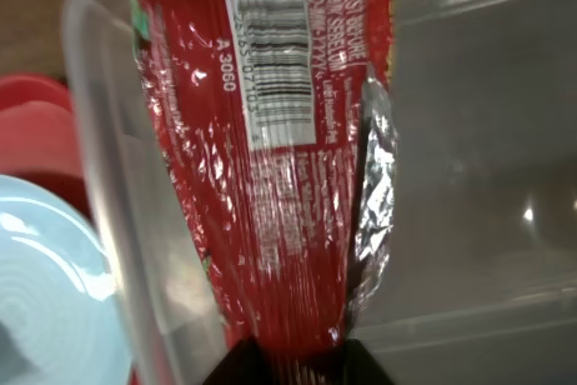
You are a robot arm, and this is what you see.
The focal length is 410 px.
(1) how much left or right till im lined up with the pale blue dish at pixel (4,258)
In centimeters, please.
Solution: 18.8 to the left
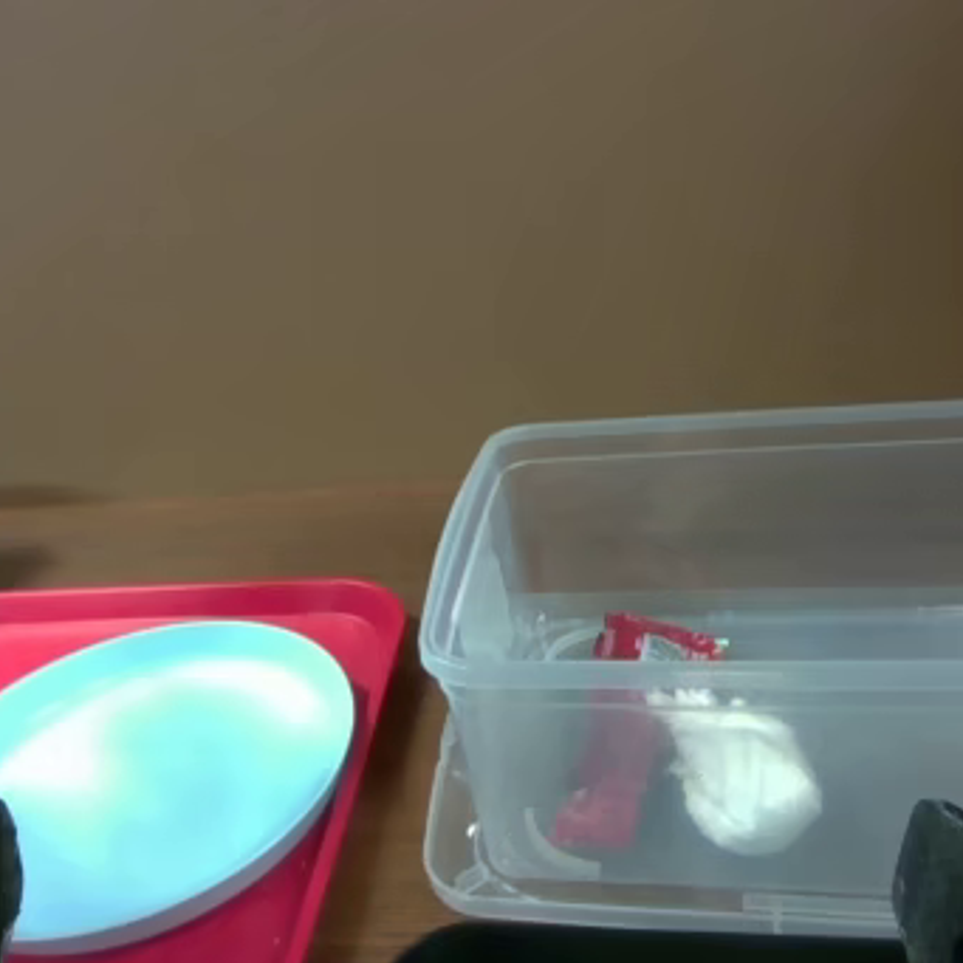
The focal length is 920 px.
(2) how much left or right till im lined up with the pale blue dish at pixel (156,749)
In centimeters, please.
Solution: 13.1 to the left
